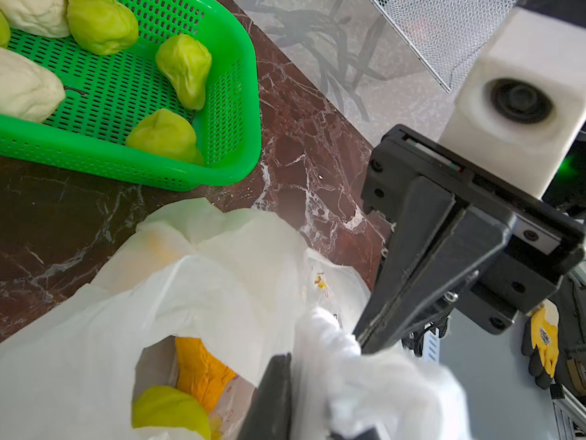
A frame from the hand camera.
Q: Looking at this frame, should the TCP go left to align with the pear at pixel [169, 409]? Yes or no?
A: yes
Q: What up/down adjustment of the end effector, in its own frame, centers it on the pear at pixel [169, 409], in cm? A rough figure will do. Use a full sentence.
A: Aligning the fingers with the pear at pixel [169, 409], as seen in the wrist camera, takes a vertical move of 16 centimetres down.
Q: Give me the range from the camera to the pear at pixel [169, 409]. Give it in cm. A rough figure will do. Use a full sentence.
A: The pear at pixel [169, 409] has a depth from the camera of 24 centimetres.
